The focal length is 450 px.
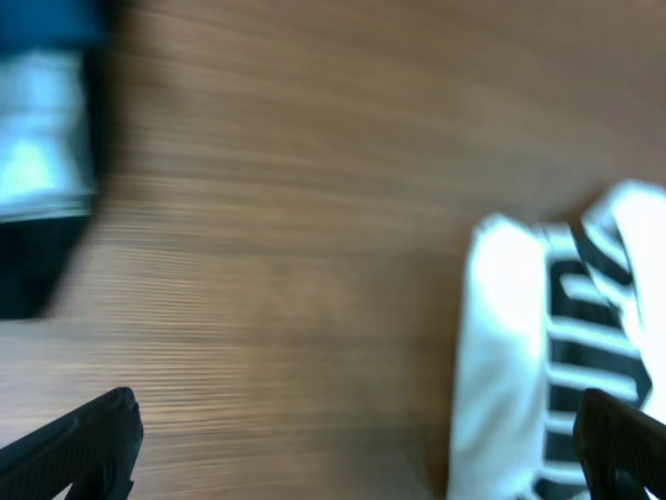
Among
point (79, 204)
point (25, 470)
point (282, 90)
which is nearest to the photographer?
point (25, 470)

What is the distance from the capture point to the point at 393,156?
0.996 ft

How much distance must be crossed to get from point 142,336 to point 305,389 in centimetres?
10.0

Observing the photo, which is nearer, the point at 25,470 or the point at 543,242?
the point at 25,470

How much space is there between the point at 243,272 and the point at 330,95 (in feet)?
0.413

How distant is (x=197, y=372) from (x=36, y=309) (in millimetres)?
86

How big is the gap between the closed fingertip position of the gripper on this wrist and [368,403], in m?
0.210

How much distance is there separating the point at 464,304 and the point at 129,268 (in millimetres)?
217

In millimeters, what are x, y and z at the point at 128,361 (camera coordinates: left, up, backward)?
(111, -61, -251)

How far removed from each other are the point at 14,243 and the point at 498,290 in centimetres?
27.4

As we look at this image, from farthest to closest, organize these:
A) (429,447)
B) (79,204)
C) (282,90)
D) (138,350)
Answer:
(429,447)
(282,90)
(138,350)
(79,204)

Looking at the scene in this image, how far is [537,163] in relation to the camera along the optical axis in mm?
342

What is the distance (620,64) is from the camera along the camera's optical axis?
0.373 meters

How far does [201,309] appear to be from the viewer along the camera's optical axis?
26.4 cm

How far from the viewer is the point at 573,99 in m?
0.355

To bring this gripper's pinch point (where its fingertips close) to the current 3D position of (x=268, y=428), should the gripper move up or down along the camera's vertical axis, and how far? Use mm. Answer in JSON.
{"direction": "down", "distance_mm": 73}

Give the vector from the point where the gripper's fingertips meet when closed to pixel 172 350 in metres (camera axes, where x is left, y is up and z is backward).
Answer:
(0.095, -0.022, -0.163)

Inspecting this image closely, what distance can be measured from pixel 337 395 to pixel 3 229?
0.648ft

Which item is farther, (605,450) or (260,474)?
(260,474)

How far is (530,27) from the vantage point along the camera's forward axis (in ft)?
1.124

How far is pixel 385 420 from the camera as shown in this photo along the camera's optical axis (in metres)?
0.297

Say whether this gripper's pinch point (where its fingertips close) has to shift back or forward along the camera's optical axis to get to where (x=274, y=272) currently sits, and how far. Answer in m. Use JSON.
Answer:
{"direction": "forward", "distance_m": 0.182}

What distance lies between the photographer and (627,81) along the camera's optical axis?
14.81 inches

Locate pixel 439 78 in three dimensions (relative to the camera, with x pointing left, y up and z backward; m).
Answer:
(-0.076, 0.122, -0.316)

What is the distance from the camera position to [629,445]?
0.073 m

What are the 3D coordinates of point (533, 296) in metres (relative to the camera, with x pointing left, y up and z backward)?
(-0.136, -0.031, -0.296)

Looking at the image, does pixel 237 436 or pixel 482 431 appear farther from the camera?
pixel 482 431
